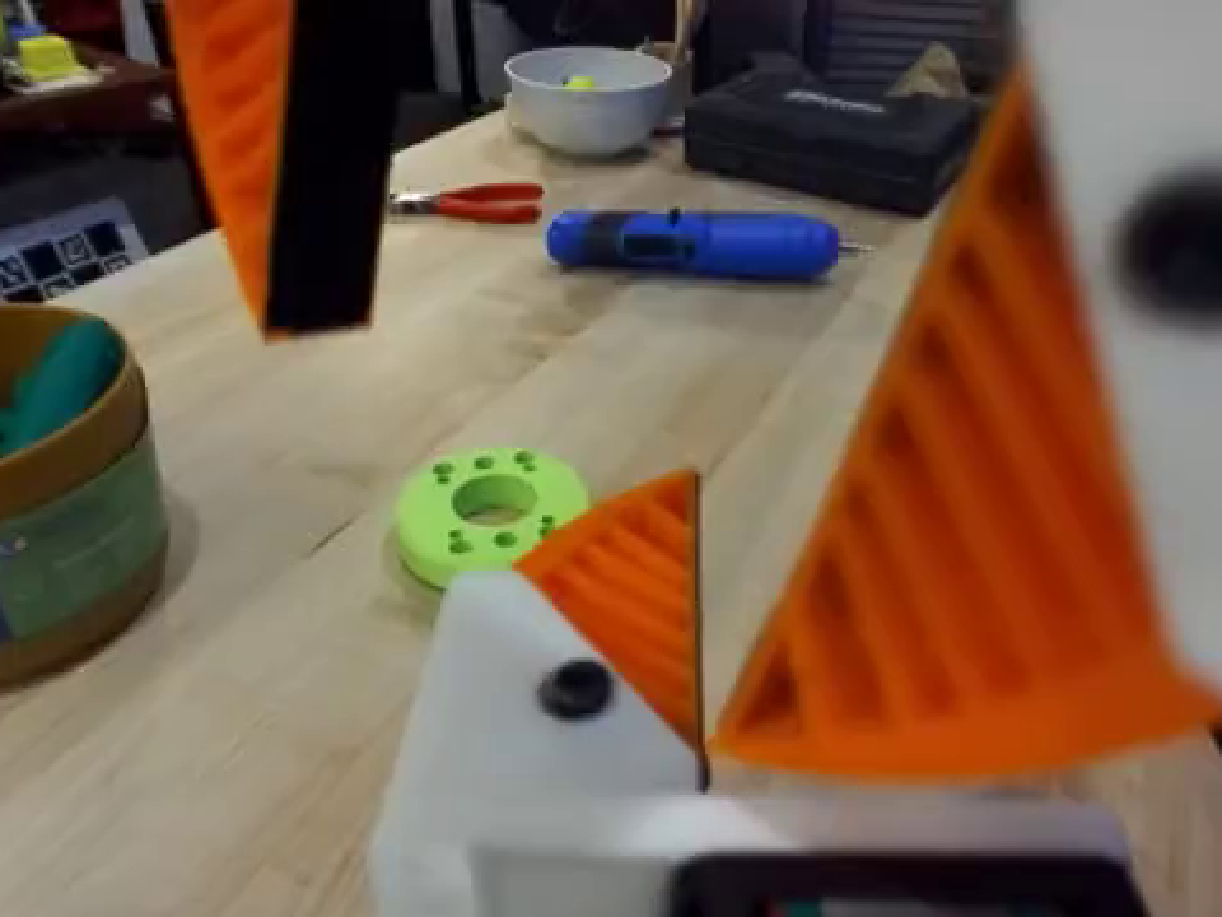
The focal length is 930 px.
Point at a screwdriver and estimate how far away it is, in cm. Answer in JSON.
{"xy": [754, 245], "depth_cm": 64.0}
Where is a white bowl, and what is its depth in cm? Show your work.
Location: (589, 123)
Opposite edges: (510, 100), (665, 100)
Apparent size = 665 − 510 = 155 px
Actual size ≈ 13.9 cm
Distance from the camera = focal length × actual size / apparent size = 930 × 13.9 / 155 = 83.4 cm
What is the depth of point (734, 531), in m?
0.443
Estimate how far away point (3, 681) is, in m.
0.345
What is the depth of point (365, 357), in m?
0.558
